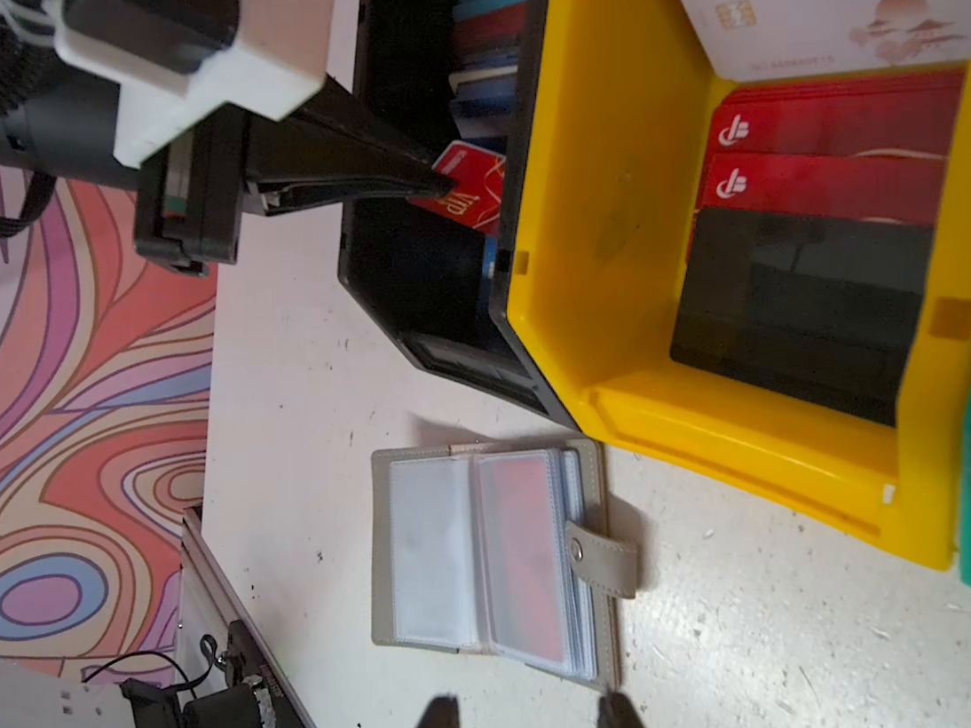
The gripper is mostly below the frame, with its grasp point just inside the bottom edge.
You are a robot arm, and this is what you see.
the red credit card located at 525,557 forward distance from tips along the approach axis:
16.3 cm
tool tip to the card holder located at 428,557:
25.0 cm
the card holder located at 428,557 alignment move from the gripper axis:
Left 6.1 cm; down 14.2 cm
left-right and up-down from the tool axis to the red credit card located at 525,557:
Left 0.5 cm; down 11.1 cm
